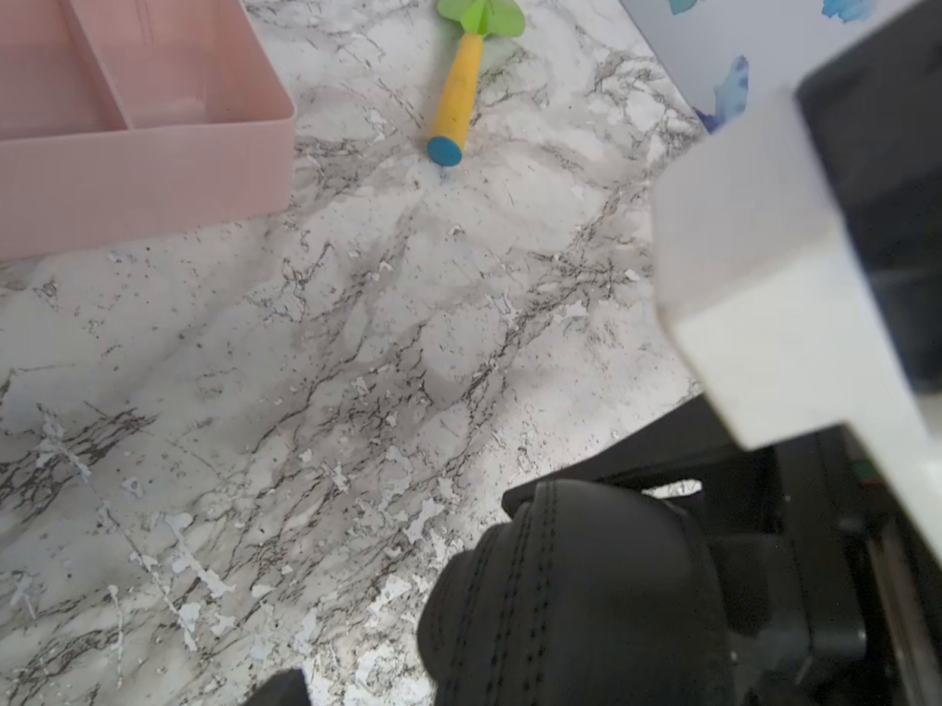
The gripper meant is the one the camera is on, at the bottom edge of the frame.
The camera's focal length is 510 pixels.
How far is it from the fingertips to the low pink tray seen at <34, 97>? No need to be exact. 37 centimetres from the fingertips.
